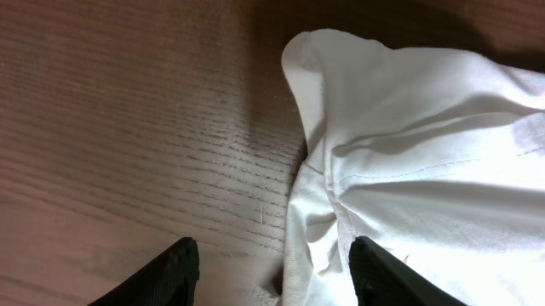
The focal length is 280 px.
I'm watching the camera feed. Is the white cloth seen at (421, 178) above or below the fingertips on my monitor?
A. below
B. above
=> B
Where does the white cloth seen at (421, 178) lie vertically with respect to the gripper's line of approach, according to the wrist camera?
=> 0.002 m up
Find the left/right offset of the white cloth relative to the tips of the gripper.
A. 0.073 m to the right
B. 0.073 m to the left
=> A
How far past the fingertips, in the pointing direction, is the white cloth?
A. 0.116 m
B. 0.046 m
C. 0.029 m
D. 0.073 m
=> B
